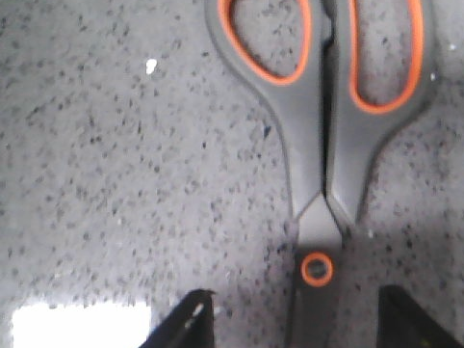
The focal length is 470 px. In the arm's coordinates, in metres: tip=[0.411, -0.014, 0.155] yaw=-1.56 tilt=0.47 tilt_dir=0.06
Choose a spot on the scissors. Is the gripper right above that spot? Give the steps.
Scissors: at (325, 188)
Going straight down, the gripper lands at: (301, 303)
Error right in the picture ~ 0.010 m
Error up in the picture ~ 0.038 m
Picture right, in the arm's axes = (cos(yaw), sin(yaw)) = (cos(-1.56), sin(-1.56)) = (0.011, -1.000)
Picture up, in the arm's axes = (-sin(yaw), cos(yaw)) = (1.000, 0.011)
Move = error right * picture right + error up * picture up = 0.010 * (0.011, -1.000) + 0.038 * (1.000, 0.011) = (0.038, -0.010) m
New position = tip + move = (0.411, -0.014) + (0.038, -0.010) = (0.449, -0.024) m
Length of the move = sqrt(0.038**2 + (-0.010)**2) = 0.039 m
Lined up (within 0.02 m)? 0.039 >= 0.02, so no
